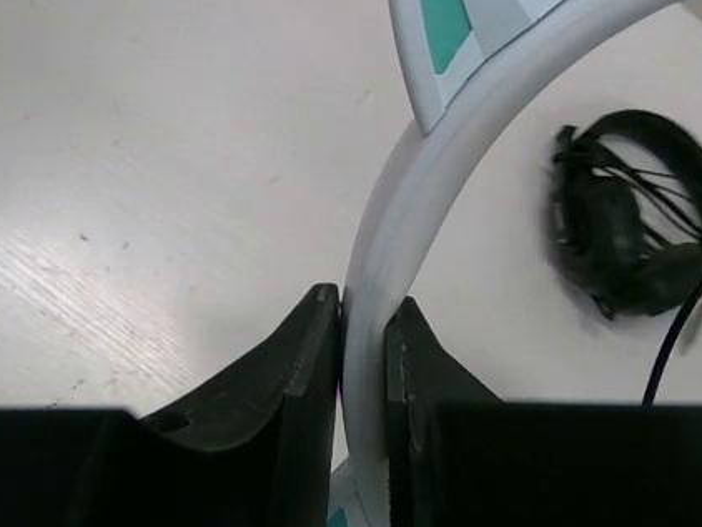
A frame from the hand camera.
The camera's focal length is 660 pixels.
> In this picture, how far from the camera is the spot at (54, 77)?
Approximately 44.5cm.
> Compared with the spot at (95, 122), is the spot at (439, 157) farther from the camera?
No.
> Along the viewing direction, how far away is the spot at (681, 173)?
55.9cm, roughly.
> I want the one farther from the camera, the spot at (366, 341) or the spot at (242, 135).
The spot at (242, 135) lies farther out.
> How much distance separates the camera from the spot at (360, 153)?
Depth: 49.6cm.
